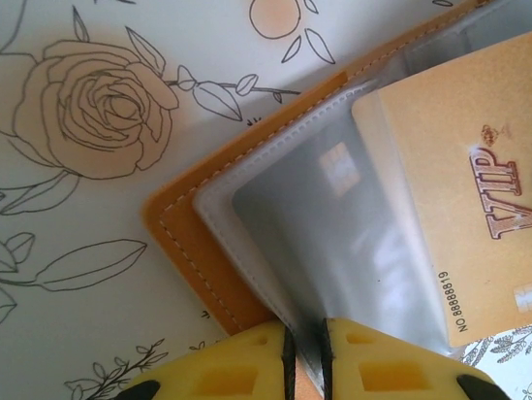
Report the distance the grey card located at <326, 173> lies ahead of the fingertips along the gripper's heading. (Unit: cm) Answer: Roughly 1.4 cm ahead of the tips.
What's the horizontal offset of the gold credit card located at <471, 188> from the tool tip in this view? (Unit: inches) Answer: 1.6 in right, more or less.
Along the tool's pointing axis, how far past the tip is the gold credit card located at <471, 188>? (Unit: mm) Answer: Still 16 mm.
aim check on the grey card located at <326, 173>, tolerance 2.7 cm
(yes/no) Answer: no
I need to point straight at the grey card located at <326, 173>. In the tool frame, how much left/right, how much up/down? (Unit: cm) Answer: Go 0.4 cm right and 3.8 cm up.
